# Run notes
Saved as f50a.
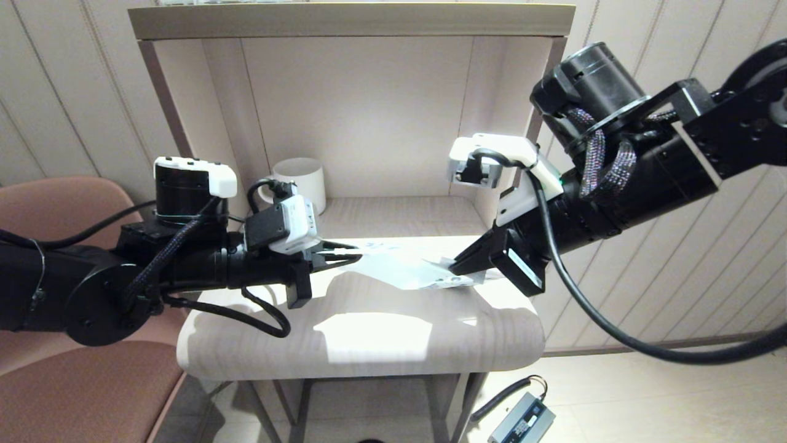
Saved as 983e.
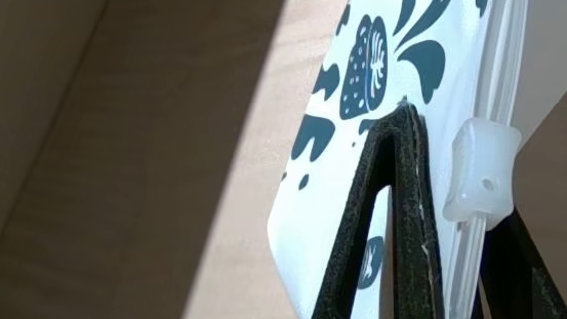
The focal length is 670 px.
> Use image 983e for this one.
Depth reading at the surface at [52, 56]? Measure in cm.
38.0 centimetres
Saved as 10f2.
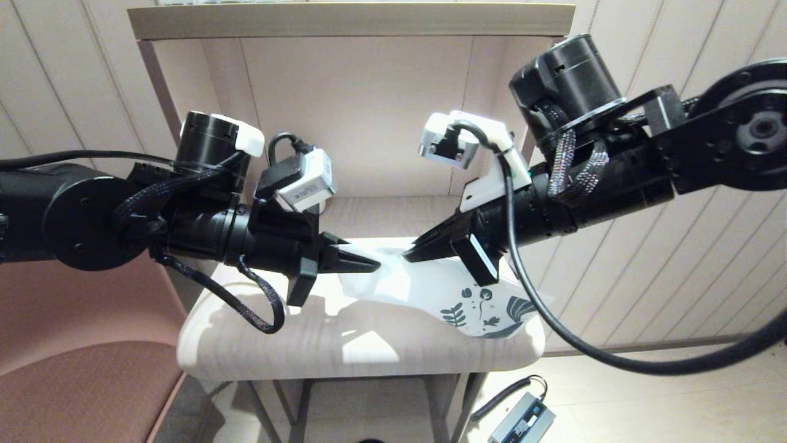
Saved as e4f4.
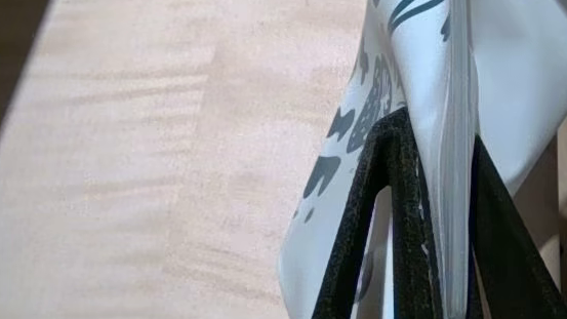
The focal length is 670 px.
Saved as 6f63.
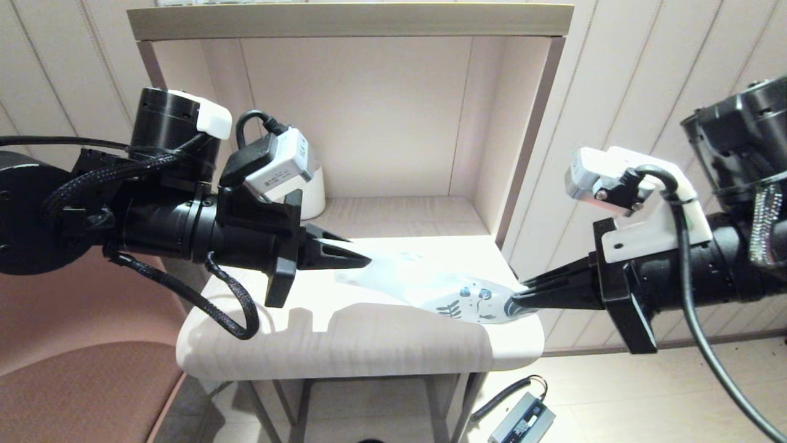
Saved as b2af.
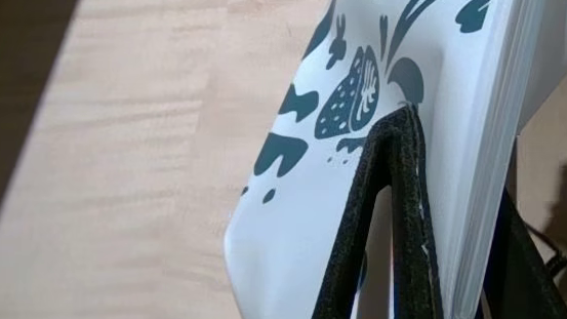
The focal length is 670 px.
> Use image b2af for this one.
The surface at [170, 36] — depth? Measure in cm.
32.0 centimetres
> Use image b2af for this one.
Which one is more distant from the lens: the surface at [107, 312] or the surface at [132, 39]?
the surface at [132, 39]
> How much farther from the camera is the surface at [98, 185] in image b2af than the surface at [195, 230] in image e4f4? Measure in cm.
5.6 centimetres
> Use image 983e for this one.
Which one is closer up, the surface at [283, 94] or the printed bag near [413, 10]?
the printed bag near [413, 10]
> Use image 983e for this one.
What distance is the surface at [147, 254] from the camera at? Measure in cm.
27.8 centimetres
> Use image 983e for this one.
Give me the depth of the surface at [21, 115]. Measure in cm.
36.5 centimetres
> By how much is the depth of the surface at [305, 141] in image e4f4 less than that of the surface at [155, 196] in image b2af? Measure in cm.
4.1 centimetres
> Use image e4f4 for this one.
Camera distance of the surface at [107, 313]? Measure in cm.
23.0 centimetres
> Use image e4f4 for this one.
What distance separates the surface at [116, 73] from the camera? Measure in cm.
27.4 centimetres
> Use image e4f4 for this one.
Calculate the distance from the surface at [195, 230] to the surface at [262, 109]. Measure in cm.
5.1 centimetres
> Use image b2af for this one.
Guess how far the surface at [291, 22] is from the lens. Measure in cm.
30.4 centimetres
